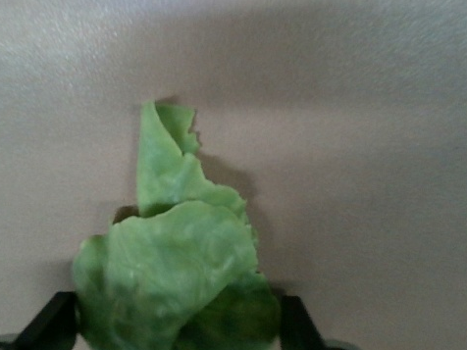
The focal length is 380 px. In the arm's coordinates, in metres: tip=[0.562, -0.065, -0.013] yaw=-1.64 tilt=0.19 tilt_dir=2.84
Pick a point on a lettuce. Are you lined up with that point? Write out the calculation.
Lettuce: at (178, 311)
Where the gripper would land: (178, 316)
Offset right in the picture ≈ 0.005 m
Offset up in the picture ≈ 0.029 m
Picture right, in the arm's axes = (cos(yaw), sin(yaw)) = (cos(-1.64), sin(-1.64)) = (-0.069, -0.998)
Picture up, in the arm's axes = (-sin(yaw), cos(yaw)) = (0.998, -0.069)
Move = offset right × picture right + offset up × picture up = 0.005 × (-0.069, -0.998) + 0.029 × (0.998, -0.069) = (0.029, -0.007) m
Goal = tip + move = (0.562, -0.065) + (0.029, -0.007) = (0.591, -0.072) m
Distance to move = √(0.029² + (-0.007)²) = 0.030 m
Lined up (within 0.02 m)? 0.030 ≥ 0.02, so no
